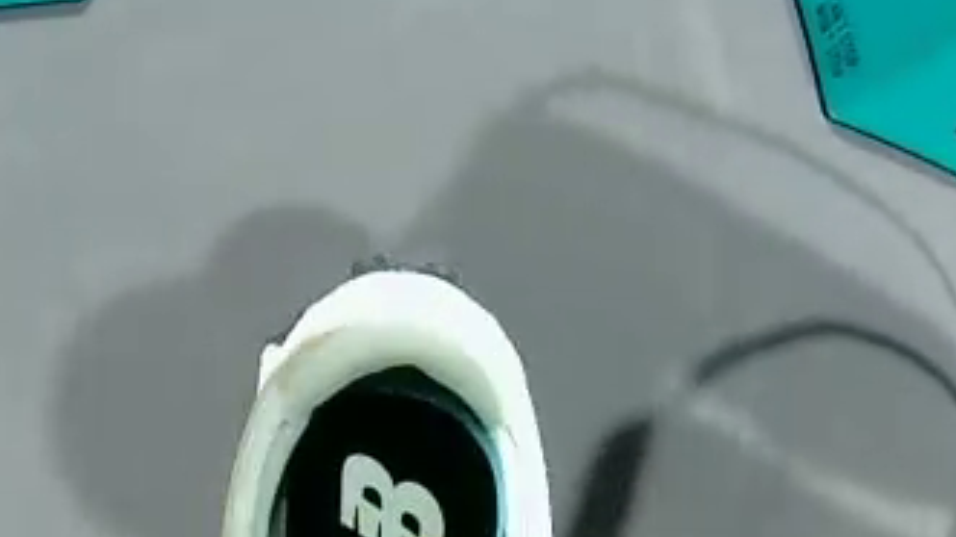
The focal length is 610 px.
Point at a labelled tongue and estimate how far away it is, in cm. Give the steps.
Location: (388, 472)
Opposite edges: (280, 501), (491, 455)
Span in pixels = √((491 − 280)² + (501 − 455)²) = 216 px
Physical span ≈ 5.2 cm
Distance from the camera = focal length × physical span ÷ span in pixels = 610 × 5.2 ÷ 216 = 14.7 cm
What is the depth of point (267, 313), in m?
0.227
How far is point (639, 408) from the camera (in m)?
0.240
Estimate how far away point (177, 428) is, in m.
0.216
